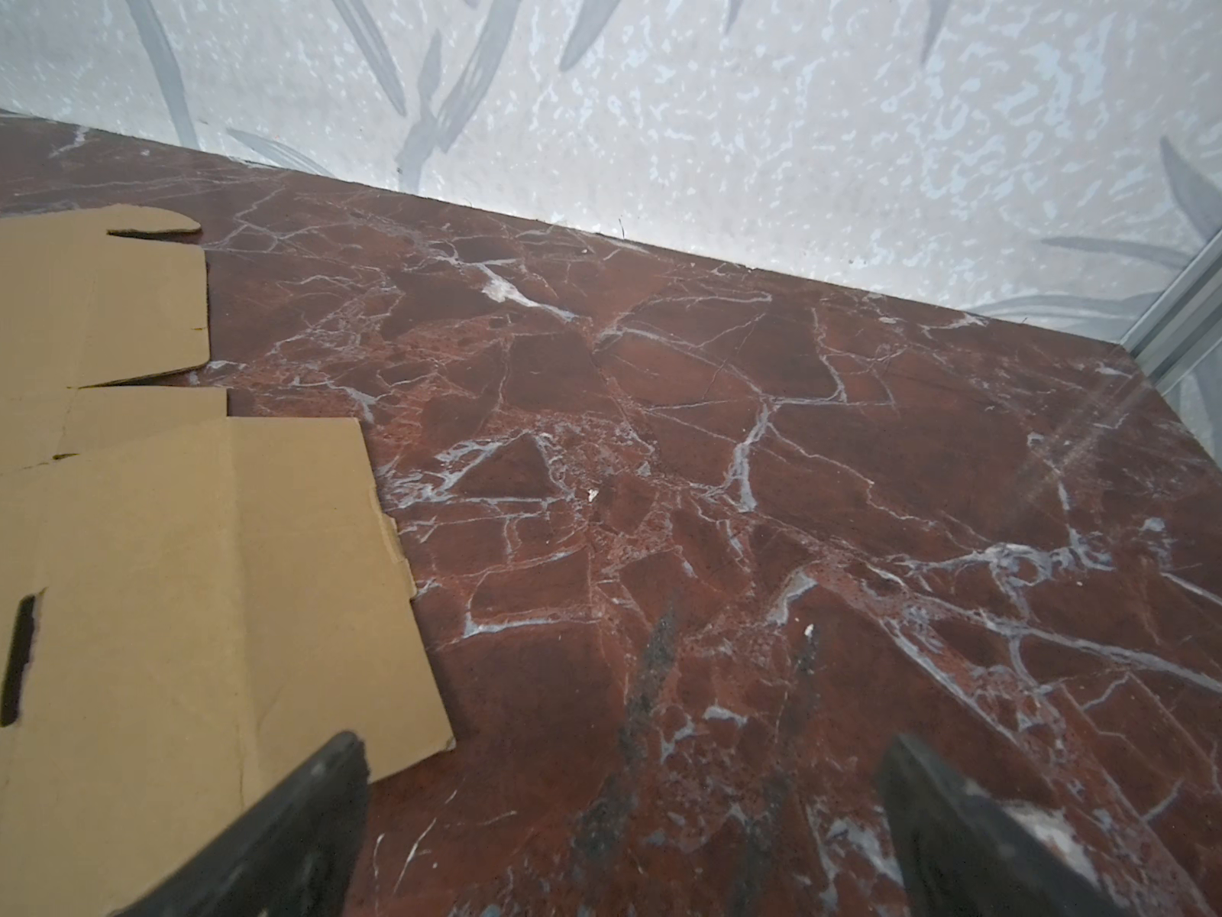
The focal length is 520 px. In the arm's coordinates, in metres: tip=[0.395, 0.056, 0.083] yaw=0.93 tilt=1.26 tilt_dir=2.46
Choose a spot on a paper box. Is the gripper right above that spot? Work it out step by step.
Paper box: at (140, 555)
Where the gripper would land: (584, 852)
Gap right in the picture ≈ -0.163 m
Gap up in the picture ≈ 0.081 m
Picture right, in the arm's axes = (cos(yaw), sin(yaw)) = (cos(0.93), sin(0.93)) = (0.598, 0.802)
Picture up, in the arm's axes = (-sin(yaw), cos(yaw)) = (-0.802, 0.598)
Move = gap right × picture right + gap up × picture up = -0.163 × (0.598, 0.802) + 0.081 × (-0.802, 0.598) = (-0.162, -0.082) m
Target = tip + move = (0.395, 0.056) + (-0.162, -0.082) = (0.233, -0.026) m
Distance to move = √((-0.162)² + (-0.082)²) = 0.182 m
Lined up (within 0.02 m)? 0.182 ≥ 0.02, so no
